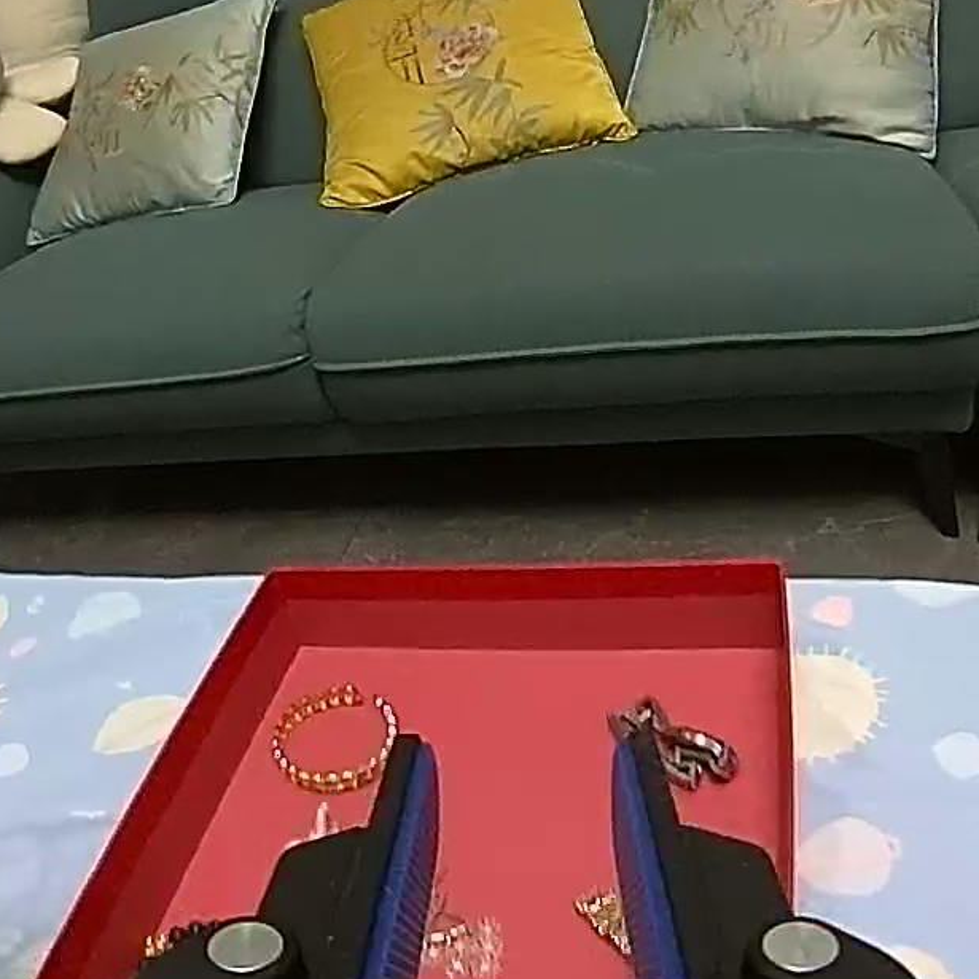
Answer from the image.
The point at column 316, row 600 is 3.0 centimeters above the table.
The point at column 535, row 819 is 0.0 centimeters above the table.
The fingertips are 19.9 centimeters off the table.
